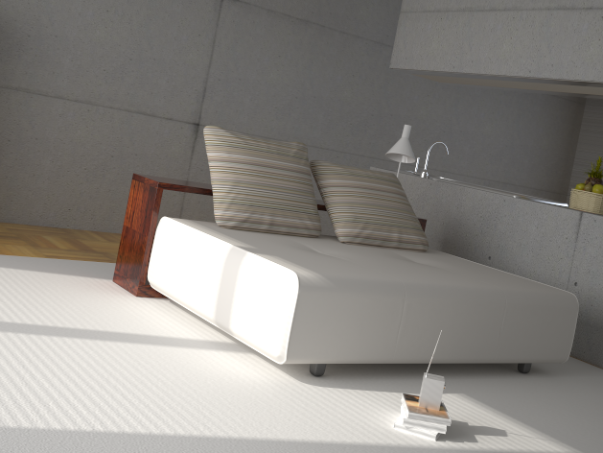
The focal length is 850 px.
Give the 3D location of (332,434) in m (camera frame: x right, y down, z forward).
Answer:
(0.13, 0.83, 3.48)

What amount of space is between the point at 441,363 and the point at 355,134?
465 centimetres

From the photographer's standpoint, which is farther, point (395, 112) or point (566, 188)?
point (566, 188)

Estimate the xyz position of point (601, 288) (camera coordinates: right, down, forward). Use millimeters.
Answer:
(2080, 431, 5795)

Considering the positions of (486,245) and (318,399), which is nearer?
(318,399)

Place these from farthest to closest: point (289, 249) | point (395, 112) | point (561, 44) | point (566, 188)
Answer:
point (566, 188)
point (395, 112)
point (561, 44)
point (289, 249)

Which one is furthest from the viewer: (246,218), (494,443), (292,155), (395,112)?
(395,112)

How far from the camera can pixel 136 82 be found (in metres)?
7.56

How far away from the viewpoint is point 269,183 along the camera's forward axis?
5.40 metres

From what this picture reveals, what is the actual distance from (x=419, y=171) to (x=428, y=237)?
7.89ft

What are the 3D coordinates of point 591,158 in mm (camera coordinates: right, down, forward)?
(3778, -875, 10802)

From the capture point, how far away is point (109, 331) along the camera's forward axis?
442 cm

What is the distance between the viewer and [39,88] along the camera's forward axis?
23.4ft

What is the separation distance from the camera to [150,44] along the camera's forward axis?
7556 mm

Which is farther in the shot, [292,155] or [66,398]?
[292,155]

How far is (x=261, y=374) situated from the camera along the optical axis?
414 centimetres

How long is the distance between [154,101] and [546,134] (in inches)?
211

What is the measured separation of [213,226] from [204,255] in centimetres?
48

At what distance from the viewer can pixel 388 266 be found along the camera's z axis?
488 cm

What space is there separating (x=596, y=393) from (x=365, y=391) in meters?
1.64

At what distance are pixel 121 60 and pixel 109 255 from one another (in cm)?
189

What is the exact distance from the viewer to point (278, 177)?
546 cm

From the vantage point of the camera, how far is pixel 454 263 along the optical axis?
5668 mm
